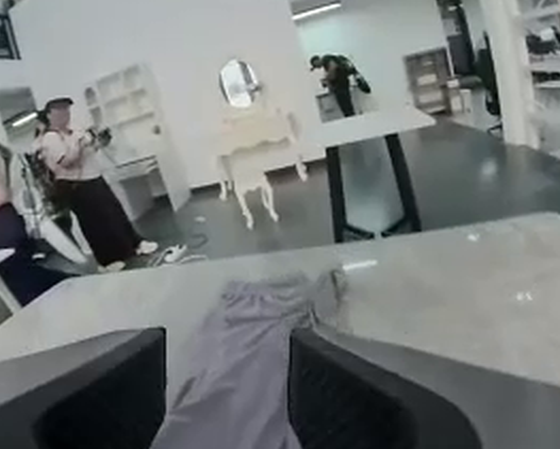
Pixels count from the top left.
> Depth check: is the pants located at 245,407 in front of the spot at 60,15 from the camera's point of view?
Yes
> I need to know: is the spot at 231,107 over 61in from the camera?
Yes
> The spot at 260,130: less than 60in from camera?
No
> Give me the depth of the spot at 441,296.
Approximately 42.6cm
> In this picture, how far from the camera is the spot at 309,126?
Approximately 360.2cm
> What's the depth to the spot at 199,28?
Approximately 325.1cm
